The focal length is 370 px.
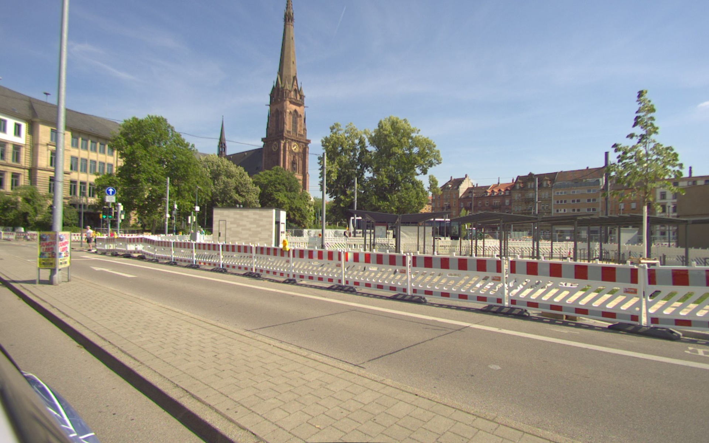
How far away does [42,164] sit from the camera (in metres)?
62.8

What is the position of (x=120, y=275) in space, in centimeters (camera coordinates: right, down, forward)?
(-770, 180, 1240)

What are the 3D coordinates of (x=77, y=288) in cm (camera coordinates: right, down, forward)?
(-627, 152, 852)

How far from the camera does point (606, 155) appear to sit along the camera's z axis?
24.3 metres

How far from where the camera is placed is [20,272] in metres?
11.9

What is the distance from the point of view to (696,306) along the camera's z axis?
8326 mm

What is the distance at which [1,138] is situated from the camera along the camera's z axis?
58034 mm

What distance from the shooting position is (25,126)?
2436 inches

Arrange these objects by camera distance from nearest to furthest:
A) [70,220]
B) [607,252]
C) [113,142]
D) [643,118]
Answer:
1. [643,118]
2. [607,252]
3. [70,220]
4. [113,142]

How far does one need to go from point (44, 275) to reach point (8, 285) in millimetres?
1927

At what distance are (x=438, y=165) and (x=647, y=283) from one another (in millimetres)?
55679

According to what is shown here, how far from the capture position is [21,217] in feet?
180

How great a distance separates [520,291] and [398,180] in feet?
157

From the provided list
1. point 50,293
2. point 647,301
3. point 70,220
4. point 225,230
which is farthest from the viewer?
point 70,220

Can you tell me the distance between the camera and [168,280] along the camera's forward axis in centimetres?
1138

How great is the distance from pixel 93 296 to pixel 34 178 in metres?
73.4

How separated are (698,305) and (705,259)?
12787mm

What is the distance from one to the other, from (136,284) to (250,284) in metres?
2.99

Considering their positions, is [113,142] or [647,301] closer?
[647,301]

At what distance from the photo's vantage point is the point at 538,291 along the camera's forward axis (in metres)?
10.0

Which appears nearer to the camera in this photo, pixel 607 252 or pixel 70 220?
pixel 607 252

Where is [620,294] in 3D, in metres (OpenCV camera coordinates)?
(7.86, 2.09, 10.67)
